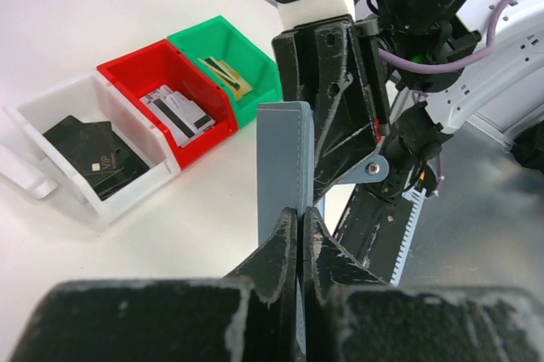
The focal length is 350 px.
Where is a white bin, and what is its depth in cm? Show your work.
Pixel: (86, 98)
Edge pixels: (57, 86), (141, 199)
Apparent size = √((141 - 57)² + (199 - 86)²) = 141 px
Physical size ≈ 18.5 cm
Depth = focal length × physical size / apparent size = 350 × 18.5 / 141 = 45.9 cm
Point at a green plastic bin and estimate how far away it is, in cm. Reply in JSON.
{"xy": [213, 39], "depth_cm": 62.8}
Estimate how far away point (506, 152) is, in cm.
85.4
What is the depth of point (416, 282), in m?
0.58
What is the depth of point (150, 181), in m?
0.47
